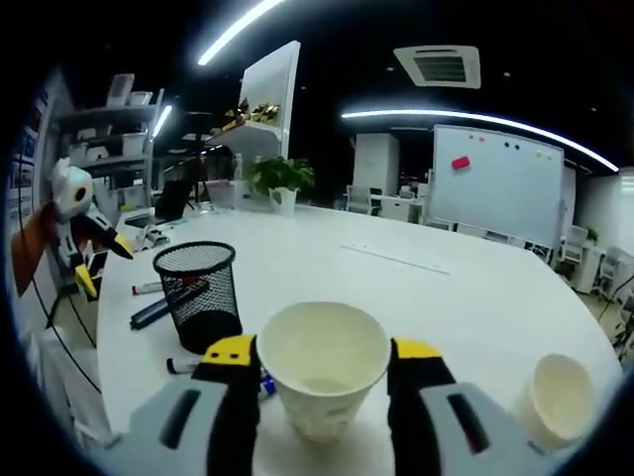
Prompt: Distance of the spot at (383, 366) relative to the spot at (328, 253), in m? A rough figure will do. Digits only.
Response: 0.43

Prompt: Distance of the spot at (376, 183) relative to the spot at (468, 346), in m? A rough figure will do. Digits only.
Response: 5.81

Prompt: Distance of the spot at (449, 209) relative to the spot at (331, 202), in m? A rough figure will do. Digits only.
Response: 4.82

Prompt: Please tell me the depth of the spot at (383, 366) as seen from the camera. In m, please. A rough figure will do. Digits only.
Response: 0.08

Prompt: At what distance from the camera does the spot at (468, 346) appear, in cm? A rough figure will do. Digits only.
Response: 19

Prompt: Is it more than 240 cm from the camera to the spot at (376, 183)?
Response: yes

